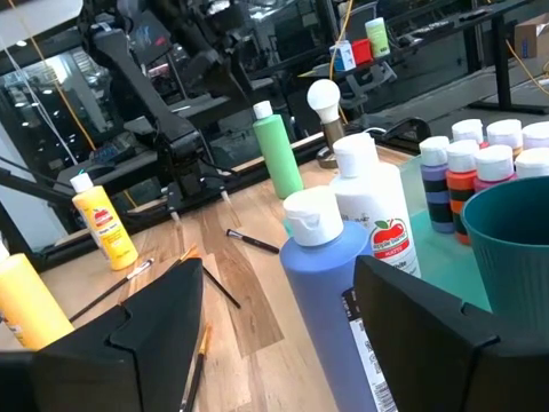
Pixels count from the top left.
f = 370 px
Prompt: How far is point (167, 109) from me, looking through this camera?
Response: Close to 70.4 cm.

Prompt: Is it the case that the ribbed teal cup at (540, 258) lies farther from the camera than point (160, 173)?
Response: No

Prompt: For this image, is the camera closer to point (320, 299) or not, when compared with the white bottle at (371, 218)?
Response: Yes

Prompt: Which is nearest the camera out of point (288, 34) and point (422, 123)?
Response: Point (422, 123) is the nearer one.

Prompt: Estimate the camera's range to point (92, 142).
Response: It's 336.1 cm away.

